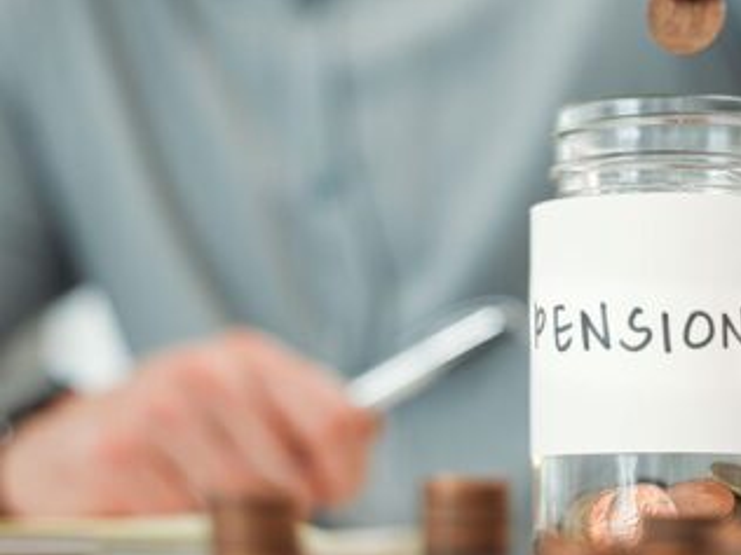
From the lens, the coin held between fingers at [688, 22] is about 27.3 inches away.
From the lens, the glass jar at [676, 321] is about 26.7 inches away.
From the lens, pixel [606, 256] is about 27.1 inches away.
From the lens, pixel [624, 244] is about 27.0 inches away.
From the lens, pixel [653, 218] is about 26.8 inches away.
